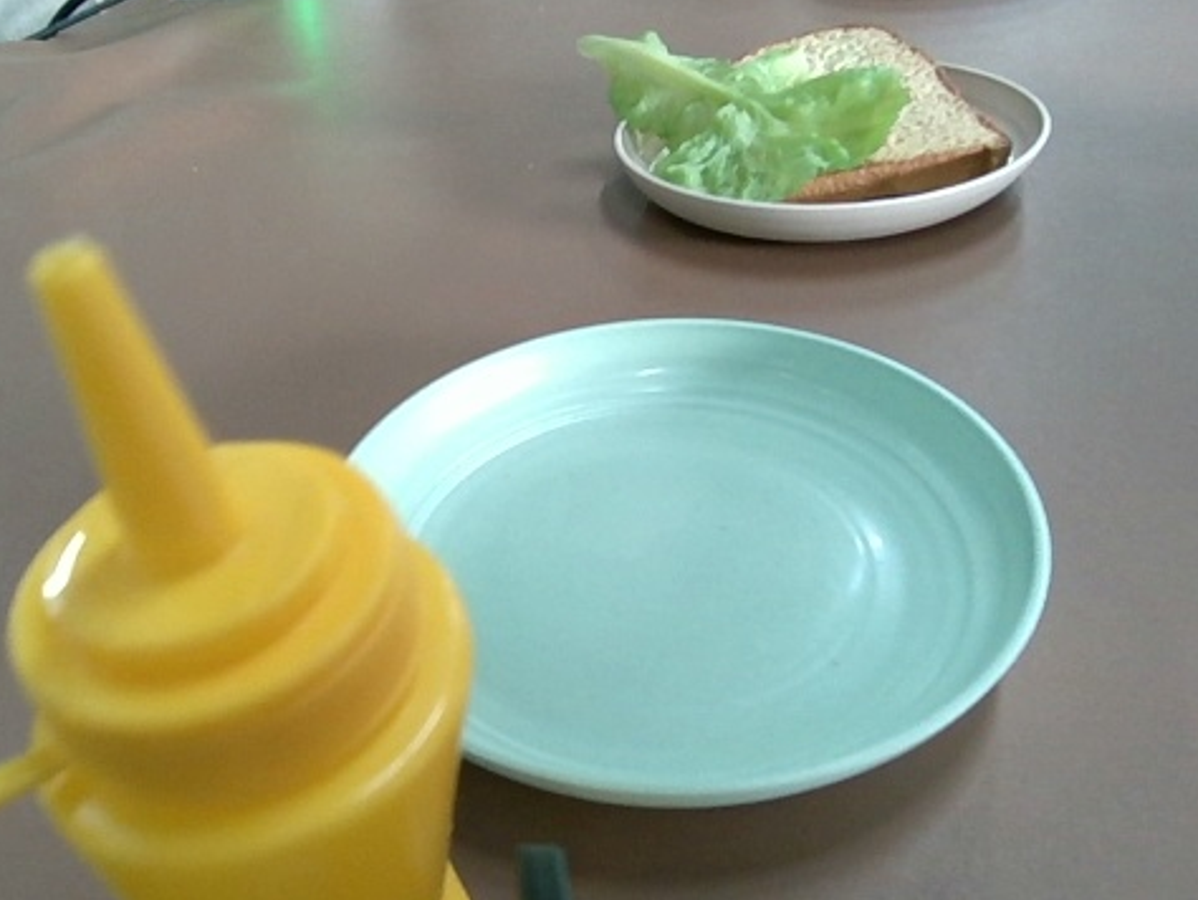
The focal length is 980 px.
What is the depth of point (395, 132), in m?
0.616
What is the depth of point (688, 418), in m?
0.334
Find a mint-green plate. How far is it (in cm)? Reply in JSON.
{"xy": [741, 552], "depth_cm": 28.7}
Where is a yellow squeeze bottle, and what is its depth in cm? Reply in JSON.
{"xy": [243, 648], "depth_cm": 8.1}
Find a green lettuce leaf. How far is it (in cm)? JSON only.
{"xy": [754, 130], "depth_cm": 44.8}
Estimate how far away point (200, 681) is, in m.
0.081
